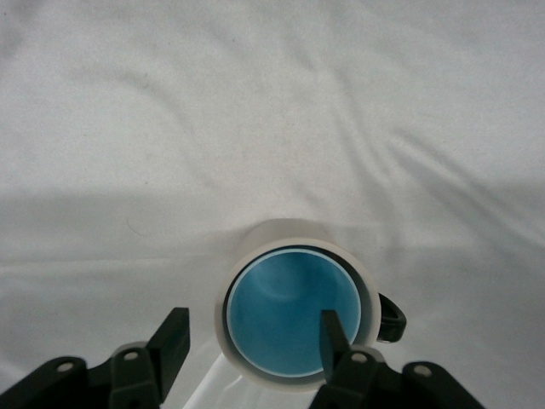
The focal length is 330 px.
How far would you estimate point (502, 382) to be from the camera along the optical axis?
11.46 inches

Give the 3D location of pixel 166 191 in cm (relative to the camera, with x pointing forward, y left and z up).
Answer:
(25.6, 8.4, 1.3)

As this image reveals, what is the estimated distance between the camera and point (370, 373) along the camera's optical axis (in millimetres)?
105

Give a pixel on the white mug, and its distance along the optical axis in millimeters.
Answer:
[294, 239], 189 millimeters

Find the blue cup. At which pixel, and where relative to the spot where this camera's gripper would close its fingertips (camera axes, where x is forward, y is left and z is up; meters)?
(289, 319), offset (0.067, -0.021, -0.016)

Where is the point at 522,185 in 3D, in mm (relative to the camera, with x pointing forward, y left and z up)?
(266, -201, 19)

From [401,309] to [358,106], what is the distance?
0.562ft

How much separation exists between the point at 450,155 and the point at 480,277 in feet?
0.351

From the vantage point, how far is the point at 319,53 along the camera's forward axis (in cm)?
24.6

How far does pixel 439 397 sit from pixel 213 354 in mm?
220

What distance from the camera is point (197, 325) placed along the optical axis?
0.273m

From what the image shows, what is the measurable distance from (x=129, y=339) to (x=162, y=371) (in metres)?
0.173

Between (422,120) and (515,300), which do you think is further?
(515,300)

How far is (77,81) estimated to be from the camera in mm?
242

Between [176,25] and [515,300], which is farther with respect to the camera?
[515,300]

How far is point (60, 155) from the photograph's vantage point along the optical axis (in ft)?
0.818

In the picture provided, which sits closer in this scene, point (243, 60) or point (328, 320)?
point (328, 320)

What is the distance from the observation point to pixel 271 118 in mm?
252

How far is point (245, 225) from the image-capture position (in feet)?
0.861
